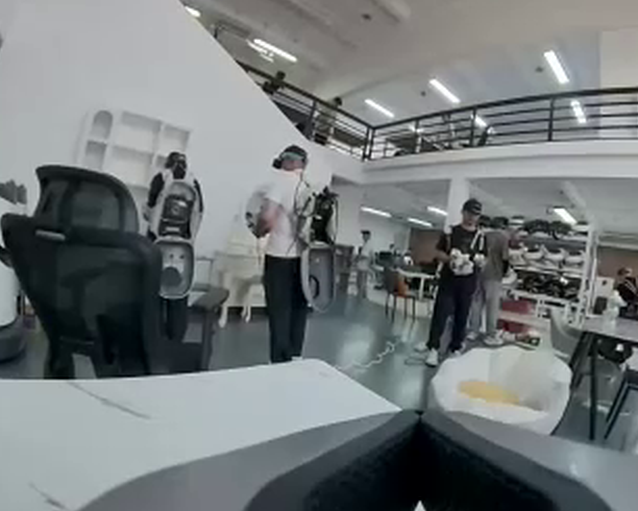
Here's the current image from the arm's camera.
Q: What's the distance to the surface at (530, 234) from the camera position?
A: 3606 millimetres
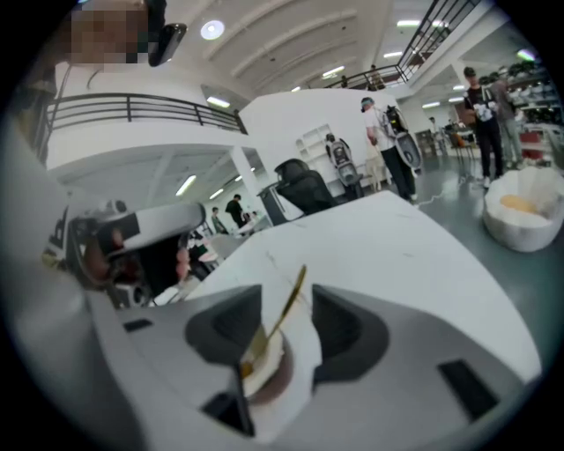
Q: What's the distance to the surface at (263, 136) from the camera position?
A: 3212 millimetres
